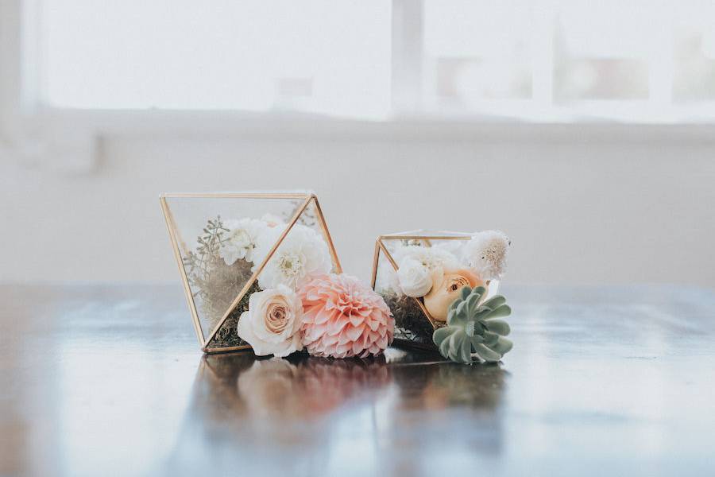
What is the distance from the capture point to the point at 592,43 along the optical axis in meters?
2.86

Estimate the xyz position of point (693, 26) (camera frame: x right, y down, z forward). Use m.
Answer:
(1.21, -0.77, 2.85)

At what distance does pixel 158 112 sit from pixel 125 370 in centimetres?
208

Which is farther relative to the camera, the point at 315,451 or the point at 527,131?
the point at 527,131

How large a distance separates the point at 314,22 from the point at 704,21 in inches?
55.6

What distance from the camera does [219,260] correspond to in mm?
832

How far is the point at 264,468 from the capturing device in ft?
1.50

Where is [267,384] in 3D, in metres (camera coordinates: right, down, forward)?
(-0.08, 0.12, 0.67)

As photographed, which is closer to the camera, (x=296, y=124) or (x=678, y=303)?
(x=678, y=303)

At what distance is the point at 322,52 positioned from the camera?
281cm

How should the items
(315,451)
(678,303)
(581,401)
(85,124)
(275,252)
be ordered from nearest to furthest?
(315,451)
(581,401)
(275,252)
(678,303)
(85,124)

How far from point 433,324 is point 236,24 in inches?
86.6

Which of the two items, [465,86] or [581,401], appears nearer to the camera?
[581,401]

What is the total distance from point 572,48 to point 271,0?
1091 millimetres

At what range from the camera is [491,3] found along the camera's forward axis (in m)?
2.83

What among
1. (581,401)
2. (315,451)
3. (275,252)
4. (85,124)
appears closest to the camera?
(315,451)

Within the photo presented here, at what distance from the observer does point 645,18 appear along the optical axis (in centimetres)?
285

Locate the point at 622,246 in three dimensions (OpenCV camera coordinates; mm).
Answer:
(938, 27, 2791)

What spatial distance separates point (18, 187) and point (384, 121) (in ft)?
4.16

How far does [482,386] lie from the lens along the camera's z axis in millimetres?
677

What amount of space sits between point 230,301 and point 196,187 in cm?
197

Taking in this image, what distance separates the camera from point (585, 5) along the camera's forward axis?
283 centimetres

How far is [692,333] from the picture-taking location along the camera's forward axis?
0.96 metres
